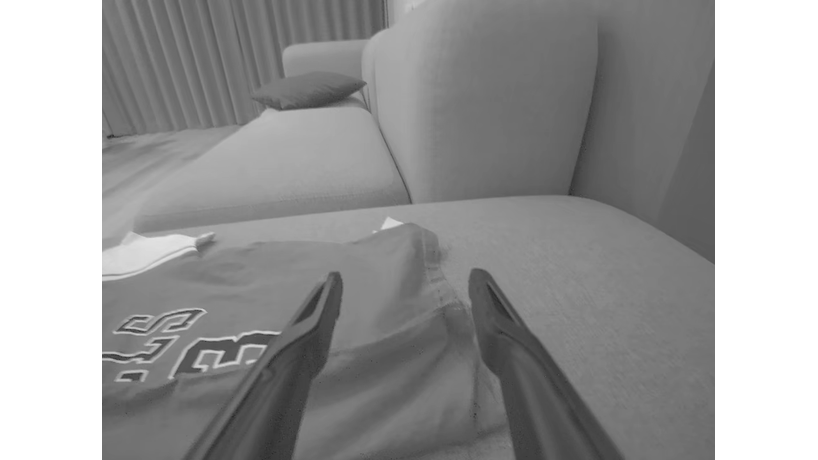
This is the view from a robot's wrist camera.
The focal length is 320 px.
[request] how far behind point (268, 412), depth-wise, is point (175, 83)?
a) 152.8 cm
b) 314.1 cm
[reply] b)
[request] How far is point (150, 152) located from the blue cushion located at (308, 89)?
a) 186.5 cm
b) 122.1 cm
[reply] a)
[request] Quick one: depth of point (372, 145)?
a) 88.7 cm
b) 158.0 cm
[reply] a)
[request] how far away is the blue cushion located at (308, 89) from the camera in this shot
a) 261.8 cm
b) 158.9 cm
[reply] b)
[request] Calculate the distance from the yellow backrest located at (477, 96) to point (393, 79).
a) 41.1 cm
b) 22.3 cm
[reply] a)
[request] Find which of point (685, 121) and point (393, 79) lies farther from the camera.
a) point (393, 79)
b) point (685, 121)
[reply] a)
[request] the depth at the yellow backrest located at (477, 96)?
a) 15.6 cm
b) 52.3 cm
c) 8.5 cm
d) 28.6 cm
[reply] b)
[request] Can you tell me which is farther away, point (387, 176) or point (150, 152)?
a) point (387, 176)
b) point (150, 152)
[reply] b)
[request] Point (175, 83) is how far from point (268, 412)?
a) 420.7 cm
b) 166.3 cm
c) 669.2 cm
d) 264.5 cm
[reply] a)
